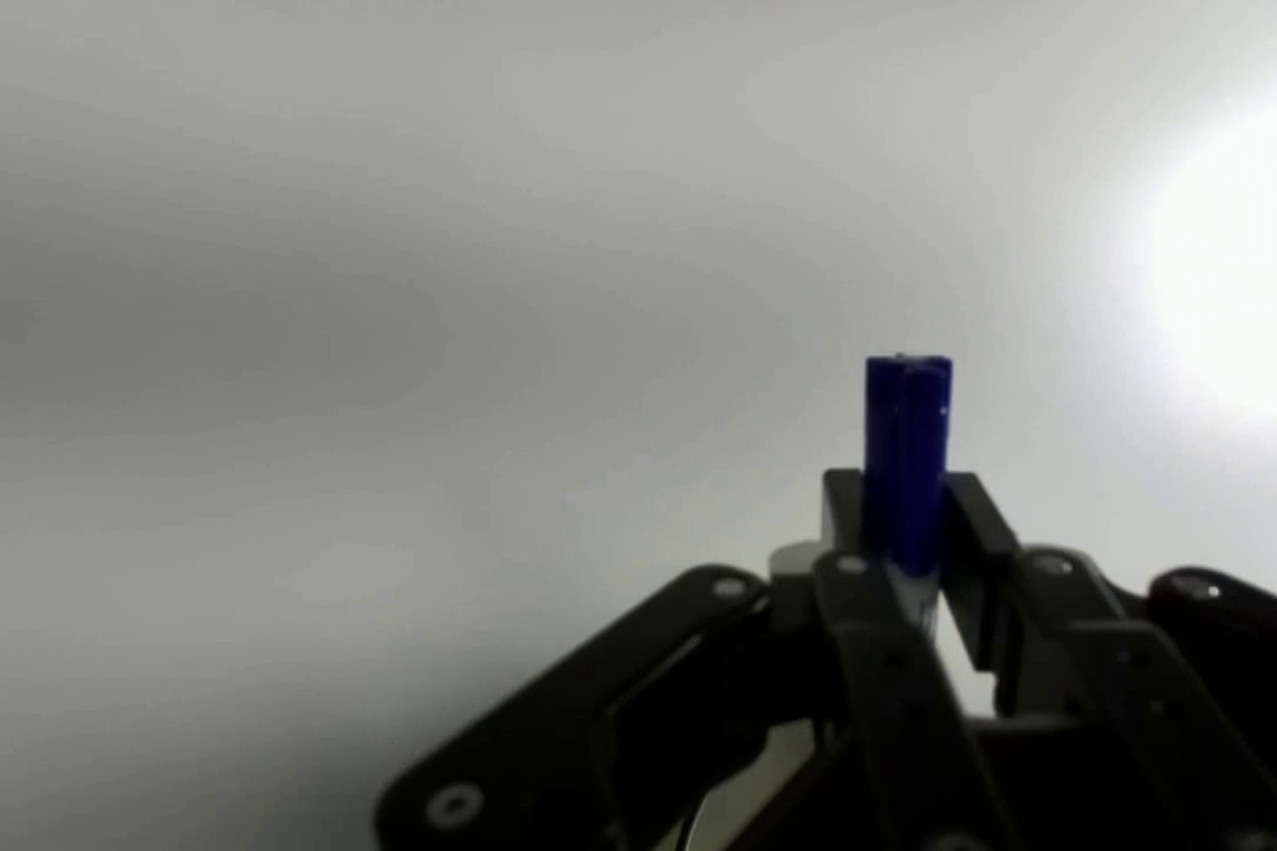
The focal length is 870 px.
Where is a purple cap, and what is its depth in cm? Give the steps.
Pixel: (907, 455)
Opposite edges: (904, 573), (909, 357)
Size in the image = √((909 − 904)² + (573 − 357)²) = 216 px
Actual size ≈ 3.7 cm
Distance = focal length × actual size ÷ size in the image = 870 × 3.7 ÷ 216 = 14.9 cm
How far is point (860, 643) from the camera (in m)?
0.10
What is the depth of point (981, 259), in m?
0.38
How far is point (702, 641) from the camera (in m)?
0.11
